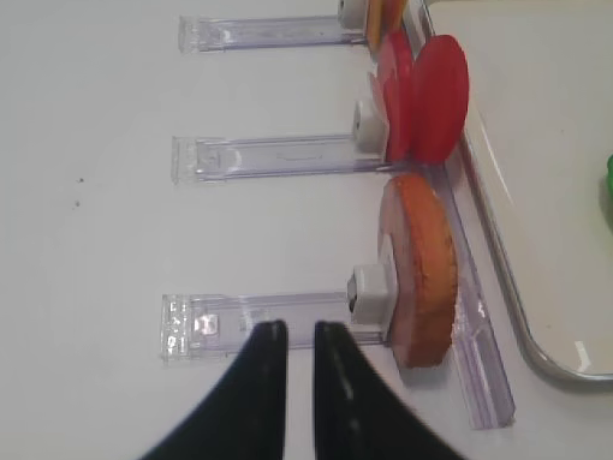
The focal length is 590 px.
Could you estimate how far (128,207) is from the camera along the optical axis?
0.39m

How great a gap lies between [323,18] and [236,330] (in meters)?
0.29

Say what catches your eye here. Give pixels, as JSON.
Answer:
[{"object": "clear rack", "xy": [260, 312]}]

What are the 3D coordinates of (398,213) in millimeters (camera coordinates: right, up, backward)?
(44, 8, -285)

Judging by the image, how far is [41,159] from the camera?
408mm

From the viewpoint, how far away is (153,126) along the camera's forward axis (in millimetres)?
425

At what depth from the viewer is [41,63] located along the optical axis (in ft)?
1.51

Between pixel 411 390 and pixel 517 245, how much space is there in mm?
121

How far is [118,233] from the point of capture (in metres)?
0.37

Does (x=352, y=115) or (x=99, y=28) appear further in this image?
(x=99, y=28)

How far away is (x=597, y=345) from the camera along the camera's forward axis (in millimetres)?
340

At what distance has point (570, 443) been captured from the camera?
0.31 meters

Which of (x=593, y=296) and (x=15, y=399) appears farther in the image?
(x=593, y=296)

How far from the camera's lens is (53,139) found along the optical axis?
418 millimetres

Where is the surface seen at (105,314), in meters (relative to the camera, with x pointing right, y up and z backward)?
(-0.117, -0.049, -0.343)

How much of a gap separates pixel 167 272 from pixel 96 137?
12.8 cm

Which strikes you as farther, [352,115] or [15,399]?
[352,115]

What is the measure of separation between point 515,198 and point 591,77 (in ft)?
0.46
